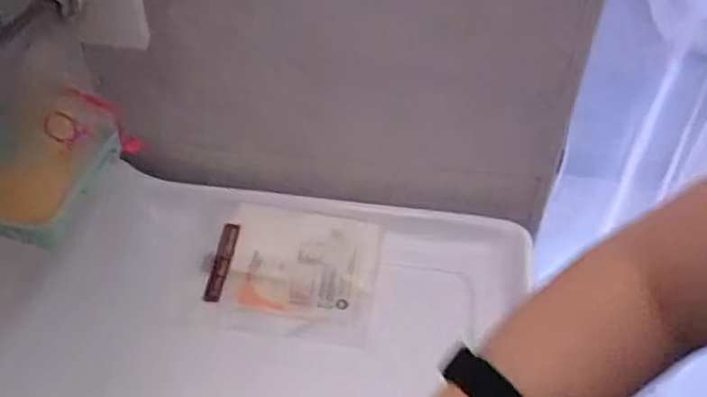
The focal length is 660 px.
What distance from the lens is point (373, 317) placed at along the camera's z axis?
641 millimetres

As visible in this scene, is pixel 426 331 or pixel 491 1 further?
pixel 426 331

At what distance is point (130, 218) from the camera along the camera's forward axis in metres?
0.669

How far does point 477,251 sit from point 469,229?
0.084 feet

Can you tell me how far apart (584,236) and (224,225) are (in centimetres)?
46.2

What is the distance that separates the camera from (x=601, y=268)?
333mm

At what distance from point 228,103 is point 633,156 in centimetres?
49.1

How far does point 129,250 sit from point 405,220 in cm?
28.2

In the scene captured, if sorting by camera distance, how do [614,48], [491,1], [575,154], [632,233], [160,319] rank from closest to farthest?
[632,233]
[491,1]
[160,319]
[614,48]
[575,154]

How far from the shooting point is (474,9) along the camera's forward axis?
0.566 meters

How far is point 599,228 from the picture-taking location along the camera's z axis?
84.5 cm

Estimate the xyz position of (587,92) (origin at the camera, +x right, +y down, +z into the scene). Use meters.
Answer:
(0.273, -0.124, 0.766)

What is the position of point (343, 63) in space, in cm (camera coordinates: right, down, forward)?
(-1.0, -13.2, 64.5)

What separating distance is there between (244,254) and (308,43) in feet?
0.730

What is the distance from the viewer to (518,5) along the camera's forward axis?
0.563 m

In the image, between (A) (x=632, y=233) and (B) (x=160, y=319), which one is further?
(B) (x=160, y=319)

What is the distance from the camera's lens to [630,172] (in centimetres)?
81.4

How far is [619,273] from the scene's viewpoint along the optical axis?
0.322m

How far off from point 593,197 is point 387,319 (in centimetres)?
35.2

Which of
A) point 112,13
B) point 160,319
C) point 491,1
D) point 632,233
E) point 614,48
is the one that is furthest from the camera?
point 614,48

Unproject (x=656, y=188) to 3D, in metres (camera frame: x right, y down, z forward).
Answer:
(0.380, -0.013, 0.821)

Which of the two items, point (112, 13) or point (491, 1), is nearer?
point (112, 13)

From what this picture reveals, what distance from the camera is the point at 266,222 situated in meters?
0.702
